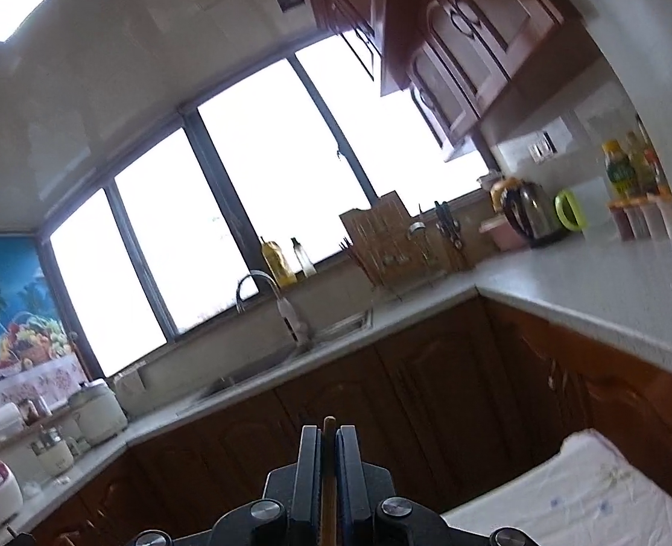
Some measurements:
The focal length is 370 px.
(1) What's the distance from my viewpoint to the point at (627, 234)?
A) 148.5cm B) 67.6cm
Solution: B
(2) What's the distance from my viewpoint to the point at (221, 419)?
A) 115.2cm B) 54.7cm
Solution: A
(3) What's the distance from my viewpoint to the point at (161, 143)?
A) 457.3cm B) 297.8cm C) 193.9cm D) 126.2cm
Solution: C
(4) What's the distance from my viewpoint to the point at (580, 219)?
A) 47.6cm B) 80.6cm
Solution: B
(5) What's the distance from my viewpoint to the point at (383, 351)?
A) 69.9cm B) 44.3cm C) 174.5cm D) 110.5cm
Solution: D
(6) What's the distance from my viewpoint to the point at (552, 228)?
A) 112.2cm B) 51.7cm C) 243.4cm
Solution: A
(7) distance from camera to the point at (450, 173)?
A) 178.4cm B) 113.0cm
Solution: A
